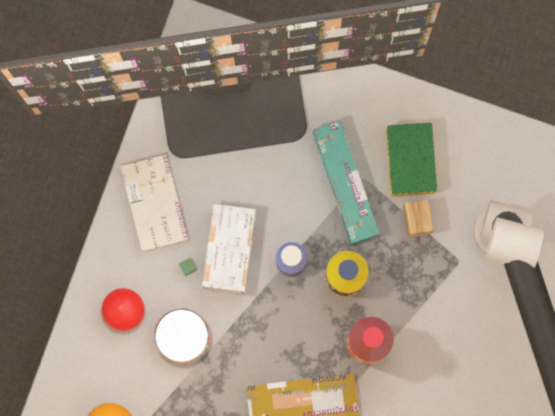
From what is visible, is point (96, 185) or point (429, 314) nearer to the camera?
point (429, 314)

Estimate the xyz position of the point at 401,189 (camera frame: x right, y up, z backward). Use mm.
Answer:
(190, 29, -2945)

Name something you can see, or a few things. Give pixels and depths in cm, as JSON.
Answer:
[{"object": "cube", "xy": [187, 266], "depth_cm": 295.1}, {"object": "can", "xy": [182, 336], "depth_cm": 292.3}]

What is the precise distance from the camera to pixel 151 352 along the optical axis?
295.6cm

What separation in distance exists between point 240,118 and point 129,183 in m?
0.201

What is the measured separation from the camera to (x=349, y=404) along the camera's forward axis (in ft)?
9.616

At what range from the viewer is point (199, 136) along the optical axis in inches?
117.52

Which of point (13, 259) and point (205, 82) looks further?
point (13, 259)

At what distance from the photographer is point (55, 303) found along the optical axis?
3621 mm

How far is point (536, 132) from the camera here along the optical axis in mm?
2992

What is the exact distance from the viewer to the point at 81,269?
9.750 ft

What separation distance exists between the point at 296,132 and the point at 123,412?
51.0 centimetres

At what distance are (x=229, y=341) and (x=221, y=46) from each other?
0.565 m

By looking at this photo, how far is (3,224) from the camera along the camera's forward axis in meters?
3.639

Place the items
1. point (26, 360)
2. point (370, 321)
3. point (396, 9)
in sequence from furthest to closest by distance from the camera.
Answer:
1. point (26, 360)
2. point (370, 321)
3. point (396, 9)

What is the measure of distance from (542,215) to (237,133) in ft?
1.614

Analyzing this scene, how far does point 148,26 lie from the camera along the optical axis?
3.683 m

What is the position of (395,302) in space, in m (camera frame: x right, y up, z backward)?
(0.182, -0.147, -2.960)
